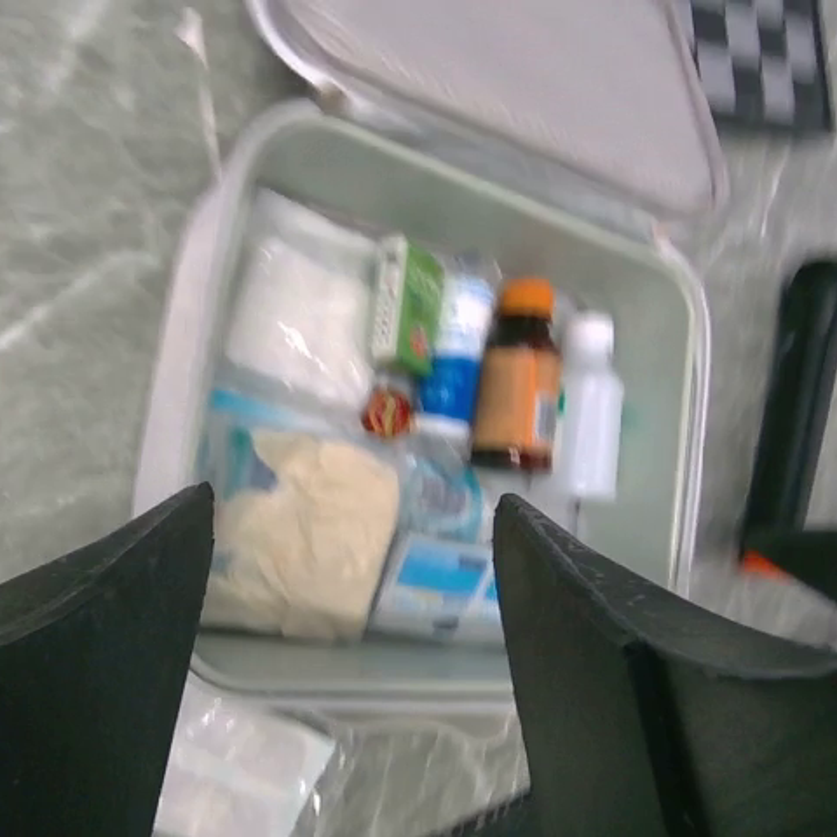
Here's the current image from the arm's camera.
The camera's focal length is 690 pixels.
Q1. L/R offset to the orange cap @ (527, 295) from the tips?
A1. For the fingers to line up with the orange cap @ (527, 295), the hand should shift 0.081 metres to the right.

